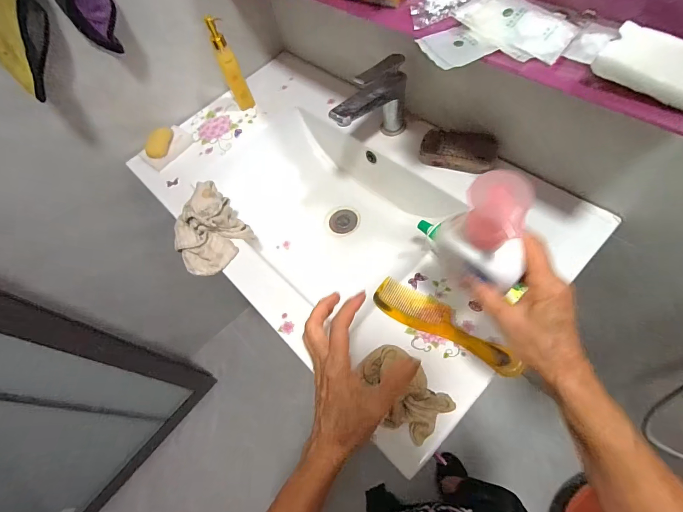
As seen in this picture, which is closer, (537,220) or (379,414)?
(379,414)

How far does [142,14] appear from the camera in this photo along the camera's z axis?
2.096ft

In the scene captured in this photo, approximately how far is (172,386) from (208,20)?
1.133 metres

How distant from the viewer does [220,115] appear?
2.586 ft

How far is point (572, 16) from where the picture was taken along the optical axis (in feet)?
1.241

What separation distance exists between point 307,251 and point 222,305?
0.741 metres

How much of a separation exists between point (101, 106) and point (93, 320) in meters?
0.641

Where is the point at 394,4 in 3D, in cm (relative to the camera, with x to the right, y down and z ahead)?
(6.8, -32.4, 44.7)

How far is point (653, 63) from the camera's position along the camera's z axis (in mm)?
306

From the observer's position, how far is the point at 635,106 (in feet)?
1.031

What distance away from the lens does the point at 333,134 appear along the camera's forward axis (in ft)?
2.547

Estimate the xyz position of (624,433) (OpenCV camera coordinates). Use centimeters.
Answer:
(20.9, 13.1, 25.6)

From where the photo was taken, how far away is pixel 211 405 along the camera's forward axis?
1305mm

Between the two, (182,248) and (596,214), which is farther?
(182,248)

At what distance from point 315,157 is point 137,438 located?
1.156m

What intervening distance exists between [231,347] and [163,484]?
49.6cm

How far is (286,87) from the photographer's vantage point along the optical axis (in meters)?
0.793

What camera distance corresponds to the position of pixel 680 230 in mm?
499

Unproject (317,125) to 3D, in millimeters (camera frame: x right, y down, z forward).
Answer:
(-55, -292, 778)

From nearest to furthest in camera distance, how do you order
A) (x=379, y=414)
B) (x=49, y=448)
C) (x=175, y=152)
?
(x=379, y=414), (x=175, y=152), (x=49, y=448)

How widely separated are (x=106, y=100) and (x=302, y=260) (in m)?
0.494

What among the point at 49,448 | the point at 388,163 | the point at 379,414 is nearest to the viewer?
the point at 379,414

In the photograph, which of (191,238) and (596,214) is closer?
(596,214)
